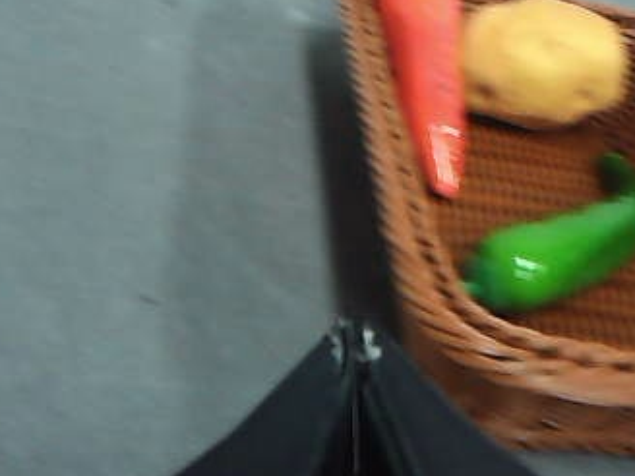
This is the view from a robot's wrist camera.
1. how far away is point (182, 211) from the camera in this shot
Depth: 34.1 cm.
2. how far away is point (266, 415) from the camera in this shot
Depth: 10.1 cm.
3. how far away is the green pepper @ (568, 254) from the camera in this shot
Depth: 31.2 cm.
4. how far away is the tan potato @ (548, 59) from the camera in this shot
Depth: 40.3 cm.
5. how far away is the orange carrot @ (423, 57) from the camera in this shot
Depth: 38.4 cm.
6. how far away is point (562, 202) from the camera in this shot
Depth: 39.7 cm.
